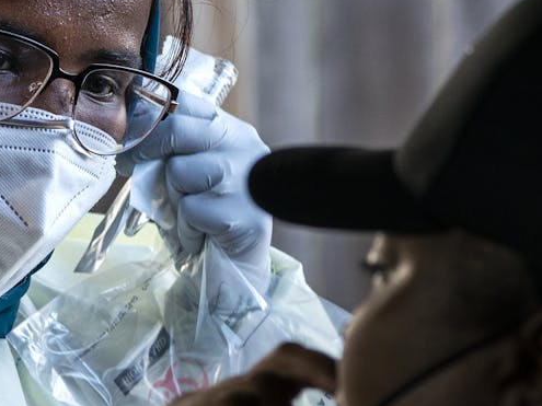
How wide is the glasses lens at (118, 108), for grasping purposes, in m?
Roughly 0.05 metres.
